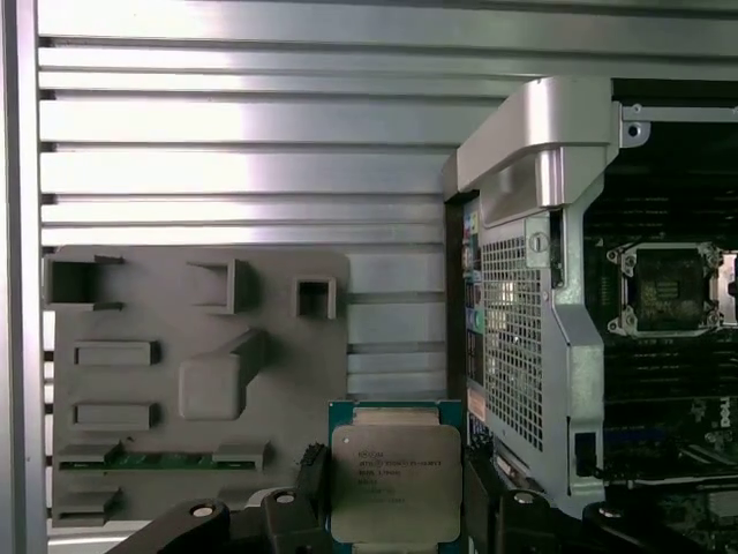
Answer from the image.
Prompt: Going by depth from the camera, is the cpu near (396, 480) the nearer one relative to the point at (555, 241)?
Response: Yes.

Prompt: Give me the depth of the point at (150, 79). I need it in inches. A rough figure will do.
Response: Roughly 14 inches.

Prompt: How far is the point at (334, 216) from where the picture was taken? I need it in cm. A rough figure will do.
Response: Close to 36 centimeters.

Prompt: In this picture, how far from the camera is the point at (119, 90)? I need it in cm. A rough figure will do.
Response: About 35 centimeters.

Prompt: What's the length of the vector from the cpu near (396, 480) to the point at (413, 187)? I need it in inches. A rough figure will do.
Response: Estimated: 10 inches.

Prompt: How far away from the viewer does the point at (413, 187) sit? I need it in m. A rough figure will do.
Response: Depth: 0.37 meters.

